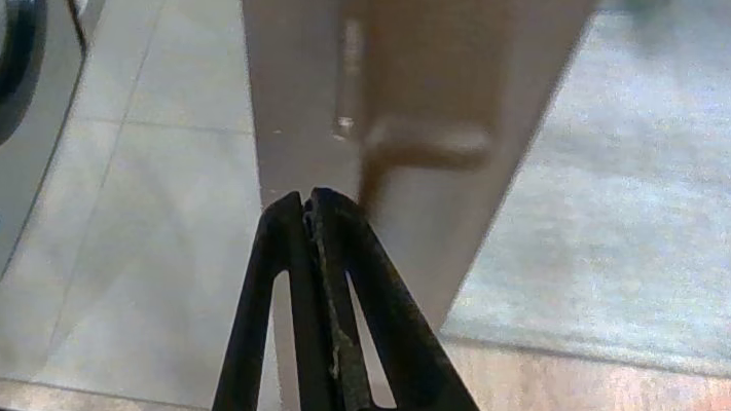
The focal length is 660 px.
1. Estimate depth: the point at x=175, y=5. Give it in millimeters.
1559 millimeters.
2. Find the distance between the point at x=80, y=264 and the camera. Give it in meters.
1.243 meters.
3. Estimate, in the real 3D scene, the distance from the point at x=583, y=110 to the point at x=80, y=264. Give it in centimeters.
108.4 centimeters.
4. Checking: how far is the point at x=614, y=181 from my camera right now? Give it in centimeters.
139.8 centimeters.
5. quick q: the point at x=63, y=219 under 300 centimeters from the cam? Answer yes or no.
Yes.
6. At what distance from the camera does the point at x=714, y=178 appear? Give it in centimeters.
141.4 centimeters.
